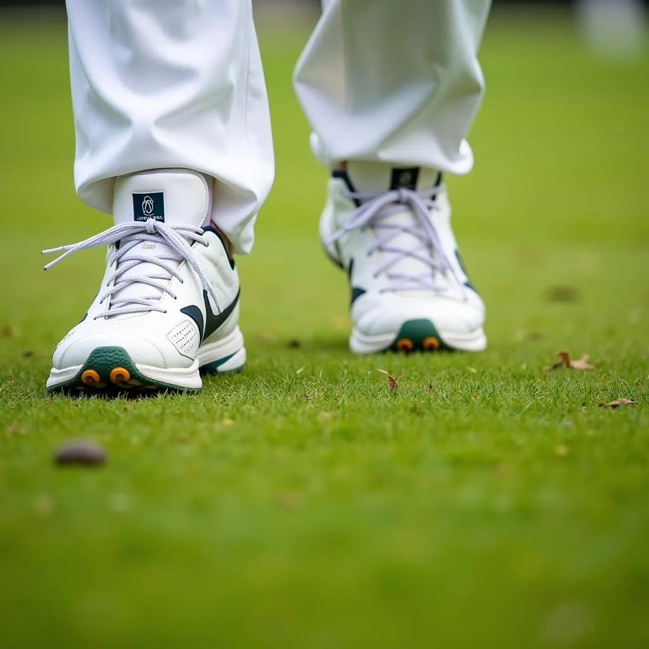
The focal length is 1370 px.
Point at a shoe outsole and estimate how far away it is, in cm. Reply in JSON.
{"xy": [113, 376], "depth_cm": 91.6}
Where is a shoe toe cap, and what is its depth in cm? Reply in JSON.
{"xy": [418, 310], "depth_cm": 115.0}
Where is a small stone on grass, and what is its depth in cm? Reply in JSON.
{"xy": [80, 454], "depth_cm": 76.2}
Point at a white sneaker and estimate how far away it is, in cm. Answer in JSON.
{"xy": [155, 294], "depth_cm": 97.2}
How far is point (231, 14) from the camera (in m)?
1.002
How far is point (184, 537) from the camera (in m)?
0.682
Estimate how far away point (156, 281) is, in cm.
97.5
